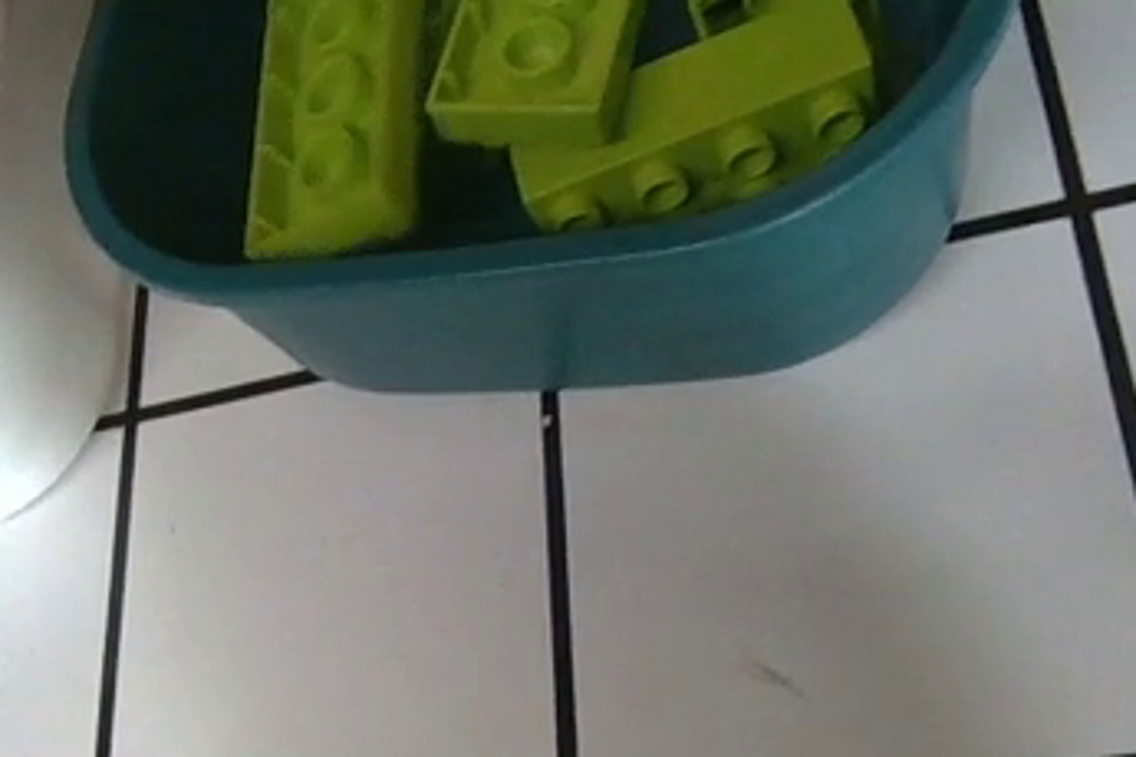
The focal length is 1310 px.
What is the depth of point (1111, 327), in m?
0.220
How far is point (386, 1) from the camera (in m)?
0.239
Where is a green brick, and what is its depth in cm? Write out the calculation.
Pixel: (337, 120)
Endpoints: (261, 83), (416, 89)
Span in pixels = sqrt((416 - 261)**2 + (89 - 83)**2) = 155 px
Physical span ~ 3.0 cm
Distance = focal length * physical span / span in pixels = 1310 * 3.0 / 155 = 25.4 cm
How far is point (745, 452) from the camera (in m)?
0.237
